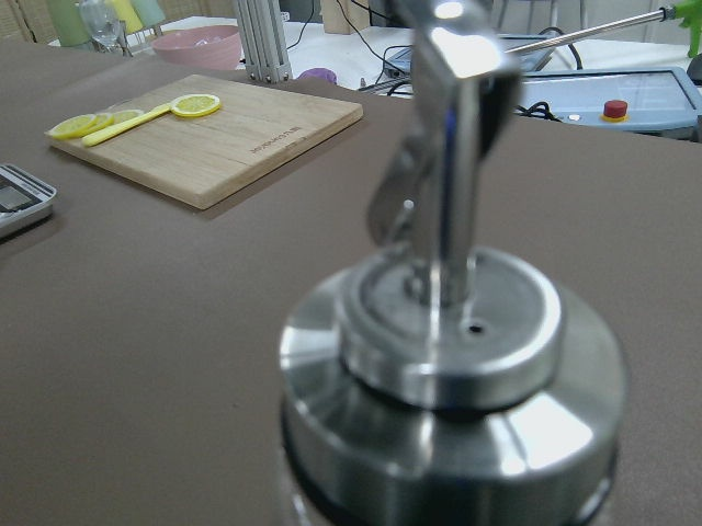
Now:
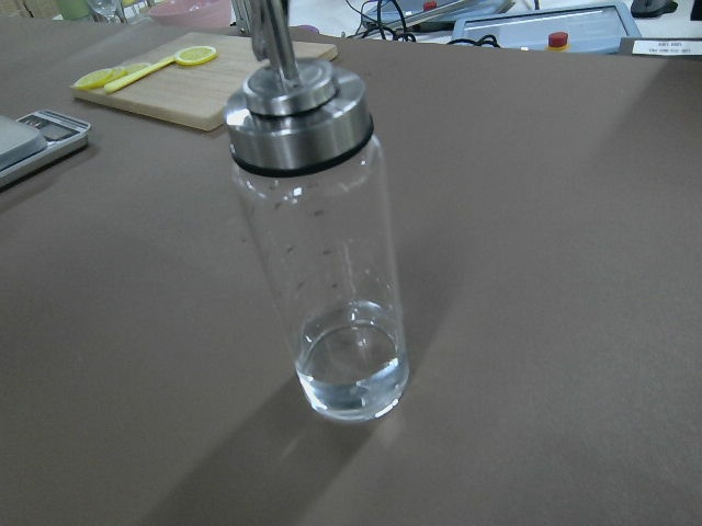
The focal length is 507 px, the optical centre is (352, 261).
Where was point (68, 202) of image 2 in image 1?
[9, 304]
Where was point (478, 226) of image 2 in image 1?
hidden
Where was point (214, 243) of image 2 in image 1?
[194, 406]
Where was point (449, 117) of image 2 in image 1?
[512, 219]
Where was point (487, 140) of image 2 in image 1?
[571, 262]
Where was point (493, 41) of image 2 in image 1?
[545, 109]
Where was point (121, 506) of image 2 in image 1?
out of view
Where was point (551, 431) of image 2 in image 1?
out of view
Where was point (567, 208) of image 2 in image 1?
out of view
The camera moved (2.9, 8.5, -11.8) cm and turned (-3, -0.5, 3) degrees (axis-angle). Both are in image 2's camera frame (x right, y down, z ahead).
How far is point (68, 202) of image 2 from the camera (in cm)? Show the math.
In image 1: (9, 304)
Lens distortion: small
Corrected for the turn = (9, 304) rotated by (3, 0.5, -3) degrees = (19, 295)
Parallax in y = 295 − 202 = 93 px
Pixels from centre = 295 − 261 = 34 px
Depth = (focal length × move down − pixels from centre × move ahead) ÷ parallax = (507 × 8.5 − 34 × (-11.8)) ÷ 93 = (4309.5 − (-401.2)) ÷ 93 = 4710.7 ÷ 93 = 50.7 cm
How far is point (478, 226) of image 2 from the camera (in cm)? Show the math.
In image 1: hidden, so can't triangulate
Estimated depth ≈ 36.9 cm
